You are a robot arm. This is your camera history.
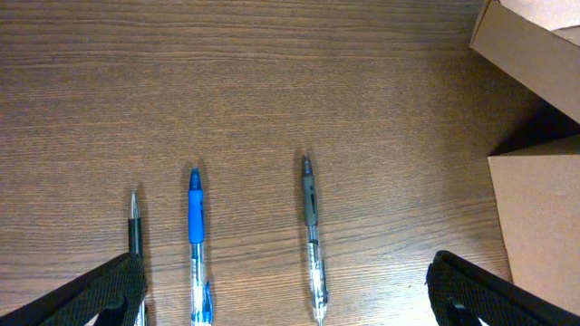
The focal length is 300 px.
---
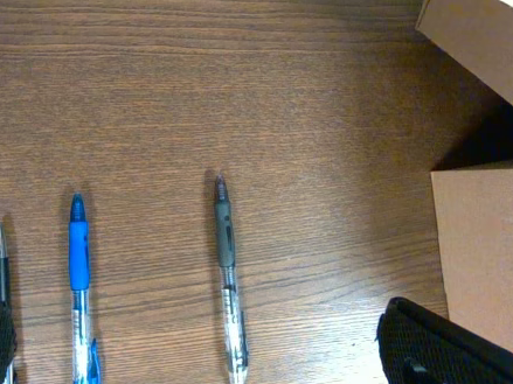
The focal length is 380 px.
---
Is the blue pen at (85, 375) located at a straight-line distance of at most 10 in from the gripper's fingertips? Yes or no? Yes
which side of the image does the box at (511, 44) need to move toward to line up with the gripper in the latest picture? Left
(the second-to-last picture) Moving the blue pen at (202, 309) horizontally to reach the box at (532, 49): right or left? Right
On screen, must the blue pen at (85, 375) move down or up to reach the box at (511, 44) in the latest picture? Up
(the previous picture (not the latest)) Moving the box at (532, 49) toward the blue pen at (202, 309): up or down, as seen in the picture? Down
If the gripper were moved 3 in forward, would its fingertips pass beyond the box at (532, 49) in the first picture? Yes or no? No
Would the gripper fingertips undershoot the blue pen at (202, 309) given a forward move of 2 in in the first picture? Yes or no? Yes
